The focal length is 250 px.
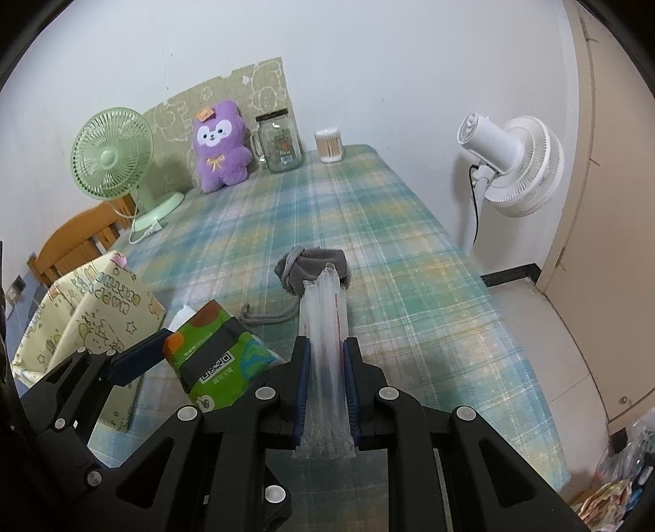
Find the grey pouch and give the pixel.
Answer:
[315, 268]

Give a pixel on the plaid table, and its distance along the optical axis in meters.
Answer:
(369, 229), 0.290 meters

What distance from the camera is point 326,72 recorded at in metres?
0.451

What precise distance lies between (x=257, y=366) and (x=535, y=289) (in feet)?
4.521

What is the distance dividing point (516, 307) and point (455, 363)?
110.2cm

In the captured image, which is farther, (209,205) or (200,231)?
(209,205)

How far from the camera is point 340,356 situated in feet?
0.398

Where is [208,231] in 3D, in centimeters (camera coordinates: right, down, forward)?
(-19.3, -8.3, 37.8)

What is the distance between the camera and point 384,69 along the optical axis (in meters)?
0.446

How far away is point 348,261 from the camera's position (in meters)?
0.256

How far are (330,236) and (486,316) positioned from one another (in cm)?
19.1

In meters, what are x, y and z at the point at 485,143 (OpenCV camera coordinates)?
(0.354, -0.308, 0.414)

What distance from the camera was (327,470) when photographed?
0.403 ft

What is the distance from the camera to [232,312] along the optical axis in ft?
0.774

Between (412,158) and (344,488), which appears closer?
(344,488)

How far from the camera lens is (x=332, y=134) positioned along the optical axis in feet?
1.520

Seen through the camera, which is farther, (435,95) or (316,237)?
(435,95)

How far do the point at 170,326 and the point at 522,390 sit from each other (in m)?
0.307

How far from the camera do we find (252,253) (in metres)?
0.302
